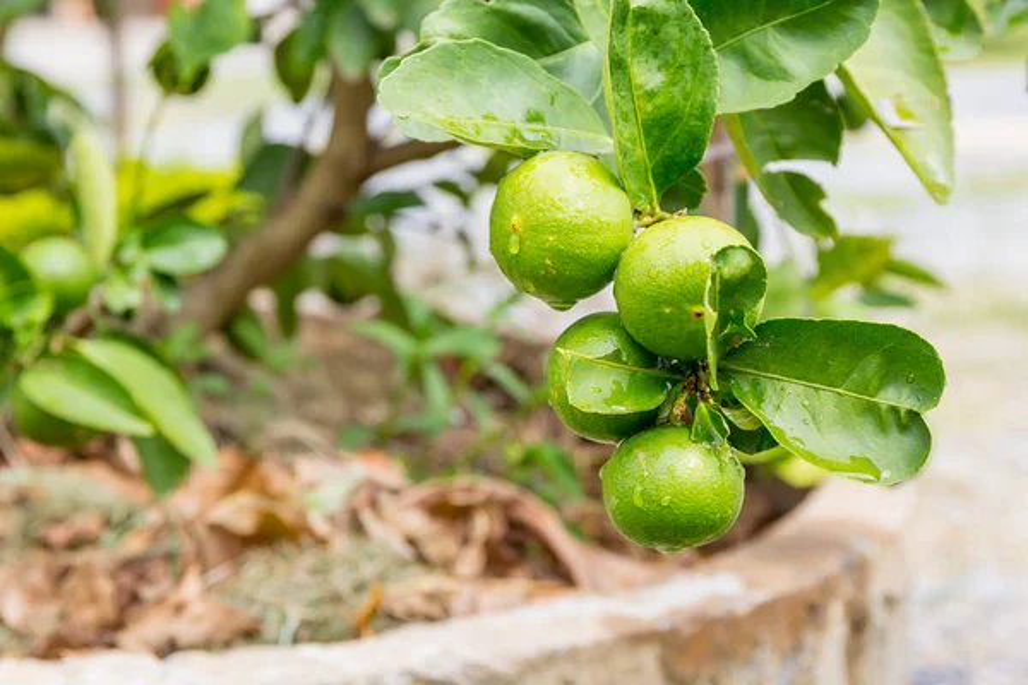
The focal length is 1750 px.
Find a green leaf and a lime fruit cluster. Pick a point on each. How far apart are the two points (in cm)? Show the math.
Green leaf: pixel (490, 101), depth ≈ 51.5 cm
Lime fruit cluster: pixel (641, 338), depth ≈ 50.4 cm
Difference in the image plane ≈ 8.2 cm
Depth difference = 51.5 − 50.4 = 1.1 cm
Total distance = √(difference in the image plane² + depth difference²) = √(8.2² + 1.1²) = 8.3 cm
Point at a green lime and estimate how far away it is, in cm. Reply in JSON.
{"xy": [561, 226], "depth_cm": 49.9}
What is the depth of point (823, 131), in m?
0.60
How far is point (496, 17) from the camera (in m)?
0.56
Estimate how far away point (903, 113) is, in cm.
60.1
